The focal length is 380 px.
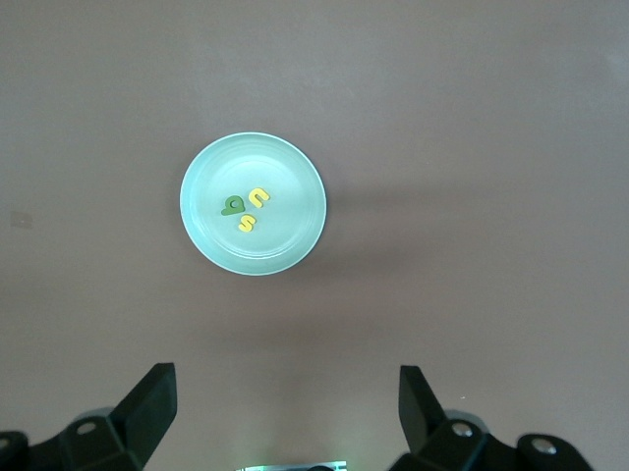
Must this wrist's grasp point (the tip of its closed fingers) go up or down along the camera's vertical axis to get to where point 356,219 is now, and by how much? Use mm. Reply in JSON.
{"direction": "up", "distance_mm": 85}

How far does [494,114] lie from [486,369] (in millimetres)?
391

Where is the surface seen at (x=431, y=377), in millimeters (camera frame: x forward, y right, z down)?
(605, 184, 225)

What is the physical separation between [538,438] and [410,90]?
18.86 inches

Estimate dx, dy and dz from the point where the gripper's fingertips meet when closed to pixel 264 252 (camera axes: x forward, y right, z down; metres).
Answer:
(0.383, -0.064, -0.037)

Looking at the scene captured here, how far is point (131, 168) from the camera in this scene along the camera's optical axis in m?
0.527

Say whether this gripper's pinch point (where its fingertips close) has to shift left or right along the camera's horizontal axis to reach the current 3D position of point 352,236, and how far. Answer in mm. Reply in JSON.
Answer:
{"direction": "right", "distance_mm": 62}

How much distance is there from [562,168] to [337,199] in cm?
31.9

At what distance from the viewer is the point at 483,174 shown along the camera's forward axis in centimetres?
53.1

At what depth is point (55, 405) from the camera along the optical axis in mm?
615

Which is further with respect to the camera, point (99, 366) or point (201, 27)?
point (99, 366)

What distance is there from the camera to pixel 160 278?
0.565 m

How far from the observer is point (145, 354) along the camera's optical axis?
59.3 cm

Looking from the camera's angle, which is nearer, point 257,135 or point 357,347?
point 257,135

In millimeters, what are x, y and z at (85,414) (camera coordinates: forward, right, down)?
(619, -381, 293)

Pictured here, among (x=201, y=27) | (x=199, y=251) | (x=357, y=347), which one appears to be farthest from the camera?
(x=357, y=347)

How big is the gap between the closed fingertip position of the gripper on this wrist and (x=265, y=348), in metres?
0.448

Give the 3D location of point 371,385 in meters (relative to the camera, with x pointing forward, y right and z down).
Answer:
(0.608, 0.087, 0.238)

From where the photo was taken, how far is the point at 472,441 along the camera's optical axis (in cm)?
9.9

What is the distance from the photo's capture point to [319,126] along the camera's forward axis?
514mm

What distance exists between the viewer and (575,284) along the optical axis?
0.570 meters

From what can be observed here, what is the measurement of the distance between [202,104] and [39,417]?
575 mm

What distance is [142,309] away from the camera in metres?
0.576

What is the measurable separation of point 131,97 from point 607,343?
796 millimetres

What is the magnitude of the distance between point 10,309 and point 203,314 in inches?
11.63

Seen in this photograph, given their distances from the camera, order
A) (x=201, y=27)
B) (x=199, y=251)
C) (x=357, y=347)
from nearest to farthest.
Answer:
(x=201, y=27) → (x=199, y=251) → (x=357, y=347)
